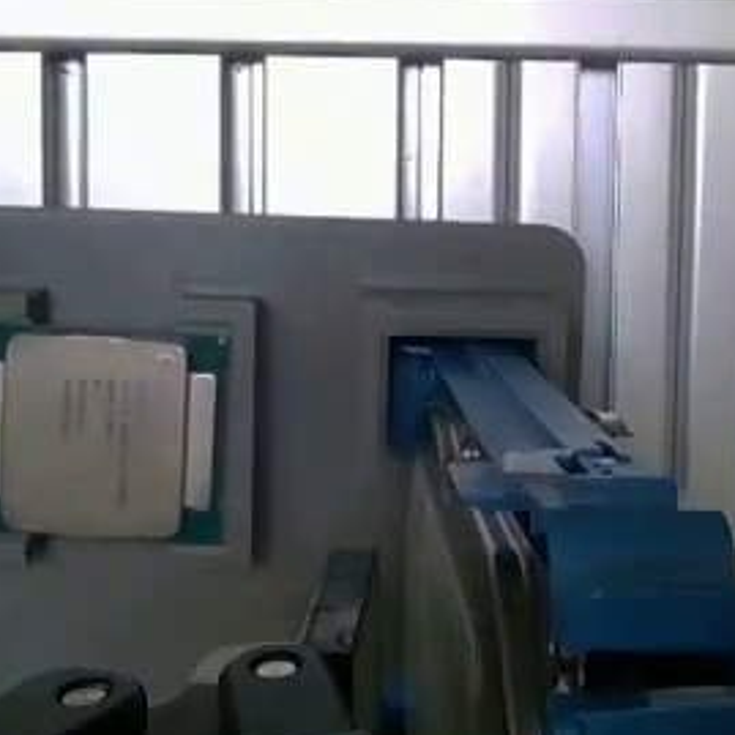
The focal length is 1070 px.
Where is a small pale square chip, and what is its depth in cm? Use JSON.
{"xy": [91, 441], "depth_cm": 22.1}
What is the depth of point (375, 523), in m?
0.24
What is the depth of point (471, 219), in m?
0.24
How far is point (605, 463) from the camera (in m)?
0.13
